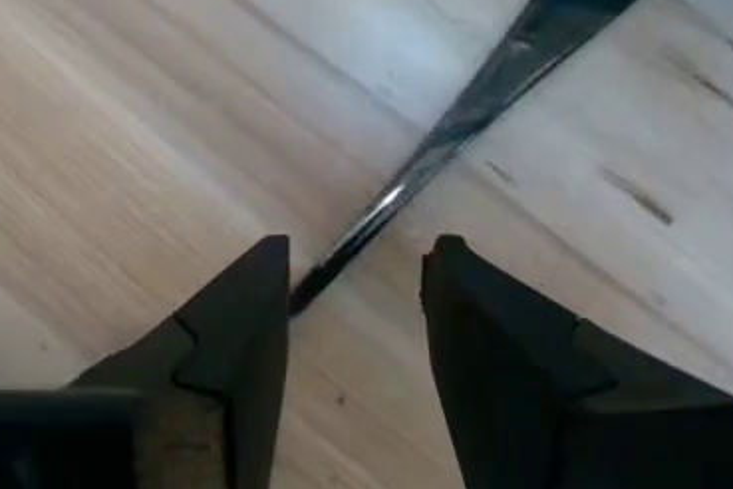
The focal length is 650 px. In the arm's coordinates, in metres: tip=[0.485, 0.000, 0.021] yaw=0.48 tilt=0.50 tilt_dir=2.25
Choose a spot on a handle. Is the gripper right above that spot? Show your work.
Handle: at (485, 92)
Spot straight below the gripper: (356, 259)
Error right in the image ≈ 0.026 m
Error up in the image ≈ 0.034 m
Image right, in the arm's axes = (cos(yaw), sin(yaw)) = (cos(0.48), sin(0.48)) = (0.887, 0.462)
Image up, in the arm's axes = (-sin(yaw), cos(yaw)) = (-0.462, 0.887)
Move = error right · image right + error up · image up = 0.026 · (0.887, 0.462) + 0.034 · (-0.462, 0.887) = (0.007, 0.042) m
Goal = tip + move = (0.485, 0.000) + (0.007, 0.042) = (0.492, 0.042) m
Distance to move = √(0.007² + 0.042²) = 0.043 m
Lined up (within 0.02 m)? 0.043 ≥ 0.02, so no
